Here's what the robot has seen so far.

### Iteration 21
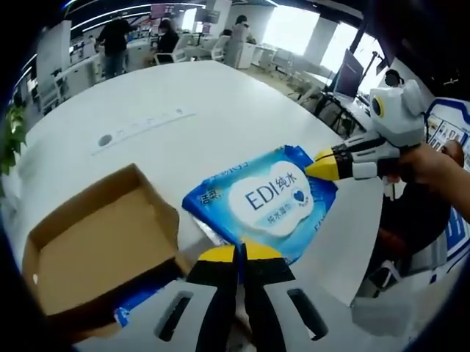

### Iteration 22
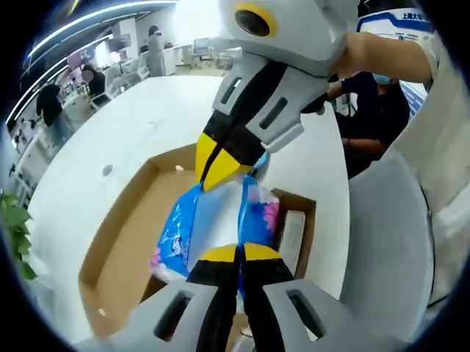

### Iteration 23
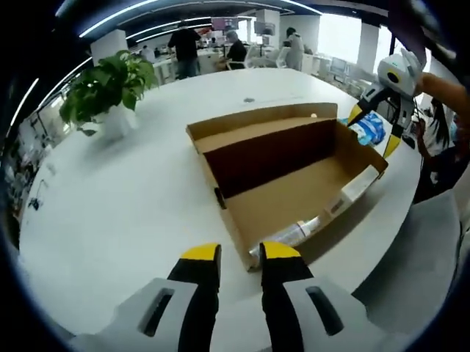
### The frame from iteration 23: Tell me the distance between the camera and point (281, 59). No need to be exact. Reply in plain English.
The distance from the camera to point (281, 59) comes out to 97 inches.

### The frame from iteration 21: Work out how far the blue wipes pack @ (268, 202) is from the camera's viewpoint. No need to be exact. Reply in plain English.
From the lens, the blue wipes pack @ (268, 202) is about 6 inches away.

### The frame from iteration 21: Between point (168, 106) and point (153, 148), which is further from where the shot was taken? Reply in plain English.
Comparing how far point (153, 148) and point (168, 106) are from the camera, the farther is point (168, 106).

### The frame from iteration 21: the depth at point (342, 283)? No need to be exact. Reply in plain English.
Measured from the camera, point (342, 283) is 7 inches away.

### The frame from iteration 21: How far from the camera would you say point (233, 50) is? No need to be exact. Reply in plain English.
Along the camera's viewing axis, point (233, 50) is 98 inches out.

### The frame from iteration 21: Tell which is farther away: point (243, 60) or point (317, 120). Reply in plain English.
For point (243, 60) versus point (317, 120), the deeper object is point (243, 60).

